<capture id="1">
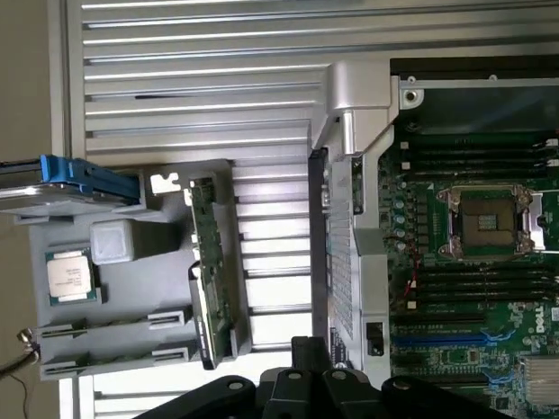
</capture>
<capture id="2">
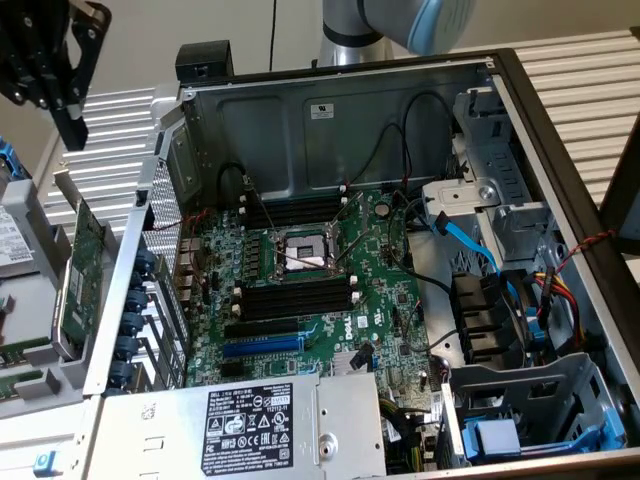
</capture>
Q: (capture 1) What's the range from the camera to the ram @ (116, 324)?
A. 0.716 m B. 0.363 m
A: B.
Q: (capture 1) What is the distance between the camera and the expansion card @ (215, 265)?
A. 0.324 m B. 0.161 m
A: A.
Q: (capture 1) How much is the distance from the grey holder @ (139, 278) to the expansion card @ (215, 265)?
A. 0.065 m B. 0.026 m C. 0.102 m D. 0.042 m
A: C.
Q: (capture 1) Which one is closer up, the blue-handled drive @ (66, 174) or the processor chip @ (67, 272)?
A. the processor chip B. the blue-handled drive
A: B.
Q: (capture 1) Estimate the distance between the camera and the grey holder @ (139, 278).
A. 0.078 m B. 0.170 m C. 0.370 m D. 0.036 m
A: C.
